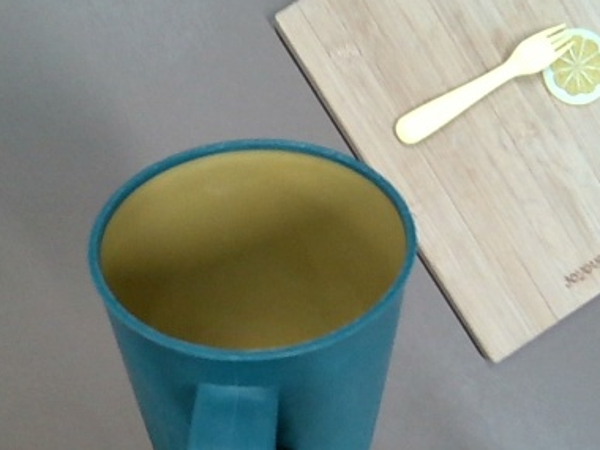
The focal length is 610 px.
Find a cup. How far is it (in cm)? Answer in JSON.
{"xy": [253, 259], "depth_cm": 20.5}
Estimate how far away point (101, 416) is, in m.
0.50
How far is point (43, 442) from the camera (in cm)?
49.6
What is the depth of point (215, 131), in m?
0.49
